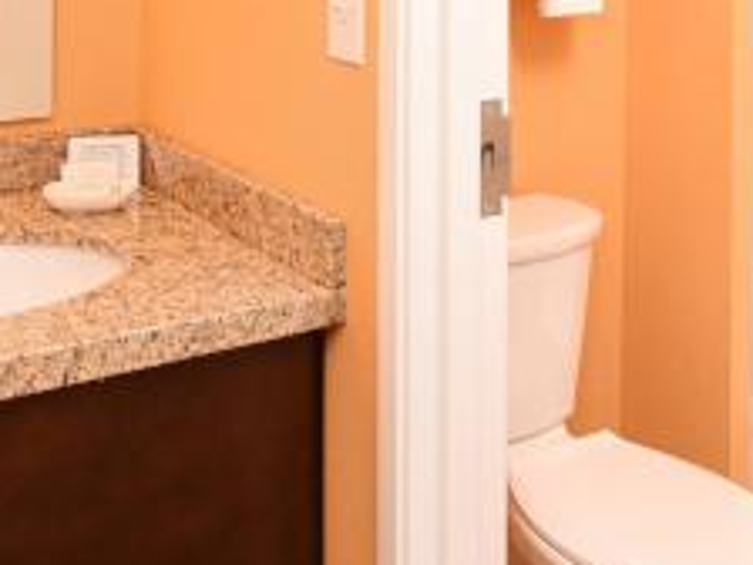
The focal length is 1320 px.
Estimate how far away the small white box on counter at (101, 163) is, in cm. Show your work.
Opposite edges: (60, 168), (142, 168)
True size ≈ 12.2 cm
Size in pixels = 142 − 60 = 82 px
Depth = focal length × true size ÷ size in pixels = 1320 × 12.2 ÷ 82 = 196.4 cm
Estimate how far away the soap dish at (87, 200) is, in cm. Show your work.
Opposite edges: (41, 194), (132, 199)
True size ≈ 12.9 cm
Size in pixels = √((132 − 41)² + (199 − 194)²) = 91 px
Depth = focal length × true size ÷ size in pixels = 1320 × 12.9 ÷ 91 = 187.1 cm
